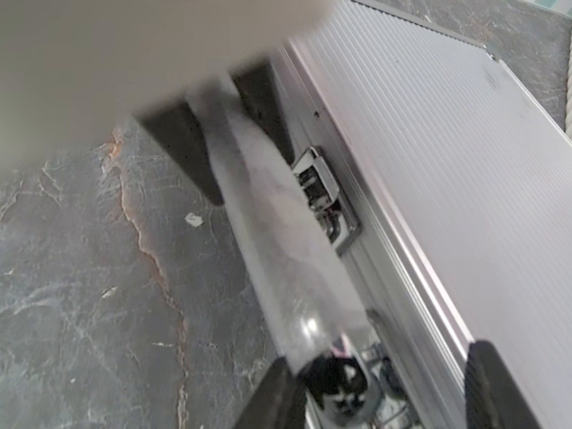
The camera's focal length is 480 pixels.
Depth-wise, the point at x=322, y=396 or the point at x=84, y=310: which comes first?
The point at x=322, y=396.
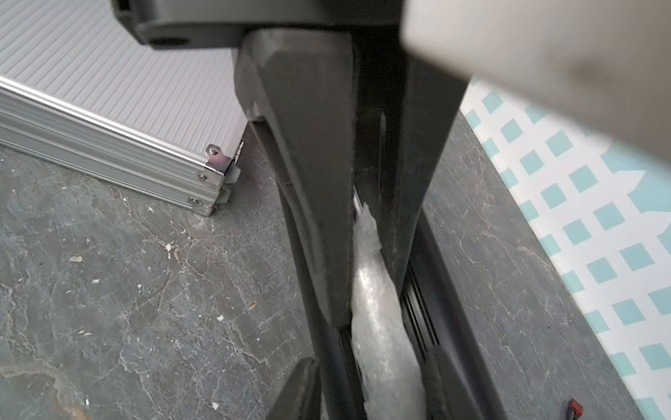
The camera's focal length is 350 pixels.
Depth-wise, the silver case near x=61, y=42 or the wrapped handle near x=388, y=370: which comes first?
The wrapped handle.
